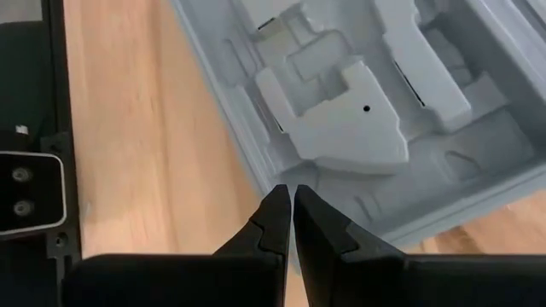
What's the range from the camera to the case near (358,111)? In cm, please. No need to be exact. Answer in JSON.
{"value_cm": 13}
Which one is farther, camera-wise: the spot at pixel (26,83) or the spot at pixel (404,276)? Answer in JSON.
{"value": "spot at pixel (26,83)"}
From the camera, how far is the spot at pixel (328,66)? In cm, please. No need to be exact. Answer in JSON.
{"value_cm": 14}
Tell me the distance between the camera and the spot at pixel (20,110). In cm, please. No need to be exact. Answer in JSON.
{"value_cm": 19}
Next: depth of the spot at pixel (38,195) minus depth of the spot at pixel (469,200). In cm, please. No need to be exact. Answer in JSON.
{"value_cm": 4}
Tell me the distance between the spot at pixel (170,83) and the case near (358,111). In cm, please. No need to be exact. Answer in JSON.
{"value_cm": 11}
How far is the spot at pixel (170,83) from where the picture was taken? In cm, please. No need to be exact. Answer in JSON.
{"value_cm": 17}
